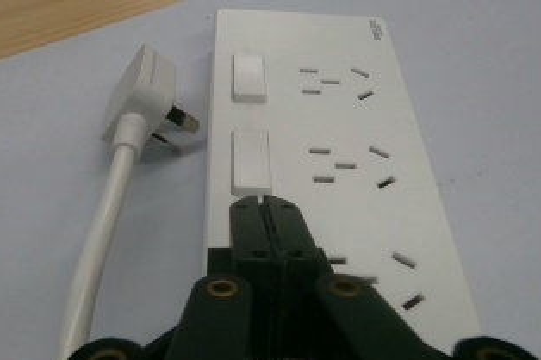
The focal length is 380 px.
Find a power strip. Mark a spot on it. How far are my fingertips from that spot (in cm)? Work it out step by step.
Where the fingertips would meet: pixel (254, 231), depth ≈ 11.4 cm
Power strip: pixel (317, 142), depth ≈ 14.5 cm
Ahead = object depth − fingertip depth = 14.5 − 11.4 = 3.1 cm
Right of the fingertips ≈ 2.7 cm
Down from the fingertips ≈ -3.3 cm
Total distance = √(ahead² + right² + down²) = √(3.1² + 2.7² + (-3.3)²) = 5.3 cm
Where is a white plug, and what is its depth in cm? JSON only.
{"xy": [142, 99], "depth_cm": 13.8}
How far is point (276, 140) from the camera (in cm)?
14.4
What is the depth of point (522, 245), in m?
0.155
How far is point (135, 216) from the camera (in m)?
0.155
